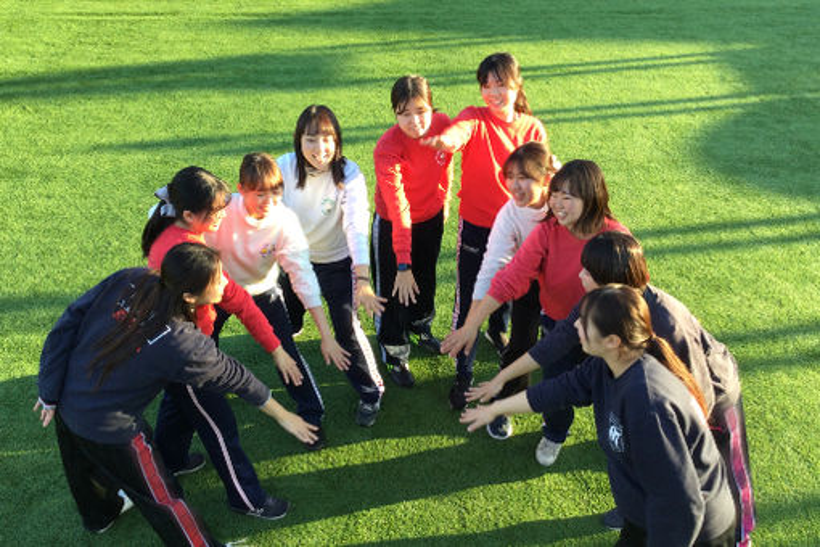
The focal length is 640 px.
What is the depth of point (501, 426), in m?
3.17
